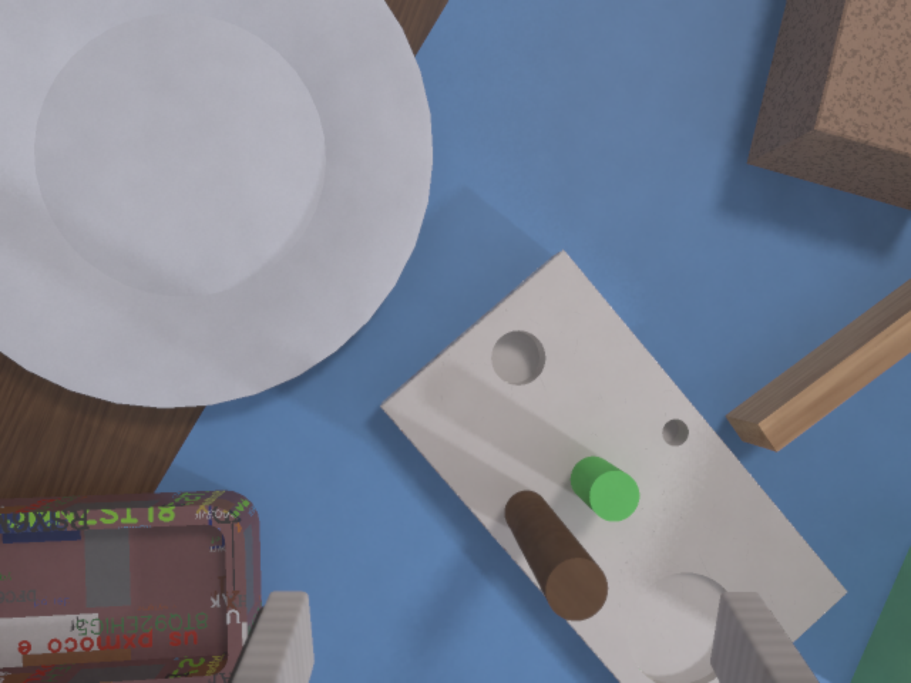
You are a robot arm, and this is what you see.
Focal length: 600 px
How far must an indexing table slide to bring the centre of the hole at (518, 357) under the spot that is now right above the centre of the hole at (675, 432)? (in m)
0.07

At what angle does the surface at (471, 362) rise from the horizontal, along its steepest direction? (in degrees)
0

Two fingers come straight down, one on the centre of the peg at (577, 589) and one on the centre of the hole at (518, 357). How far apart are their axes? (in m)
0.06

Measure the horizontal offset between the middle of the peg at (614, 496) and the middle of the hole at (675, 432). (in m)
0.04

